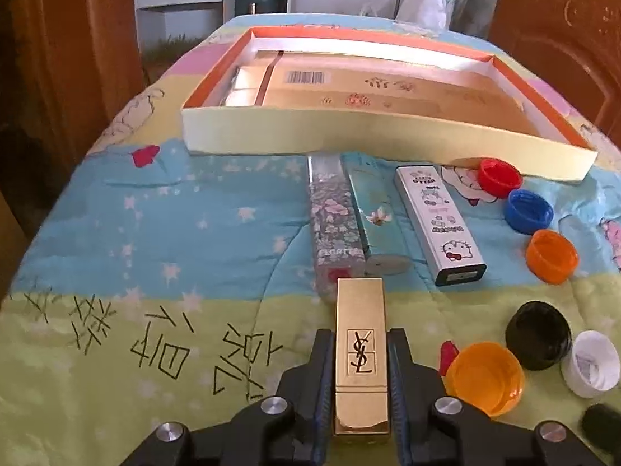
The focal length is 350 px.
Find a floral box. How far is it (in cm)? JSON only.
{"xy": [332, 218], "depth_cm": 15.1}
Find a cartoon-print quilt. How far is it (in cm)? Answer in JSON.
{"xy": [153, 218], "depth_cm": 15.5}
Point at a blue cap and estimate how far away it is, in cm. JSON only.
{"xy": [527, 209], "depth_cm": 19.8}
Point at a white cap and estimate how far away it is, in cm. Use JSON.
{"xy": [591, 362], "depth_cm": 13.0}
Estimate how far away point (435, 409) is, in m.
0.079
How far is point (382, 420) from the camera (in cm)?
9.6
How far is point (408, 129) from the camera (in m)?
0.199
